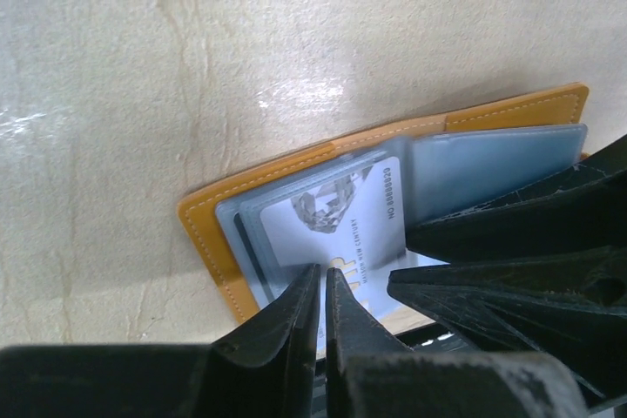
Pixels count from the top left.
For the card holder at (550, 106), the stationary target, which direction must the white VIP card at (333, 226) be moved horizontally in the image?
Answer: Right.
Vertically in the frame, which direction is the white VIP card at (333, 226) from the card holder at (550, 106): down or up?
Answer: Down.
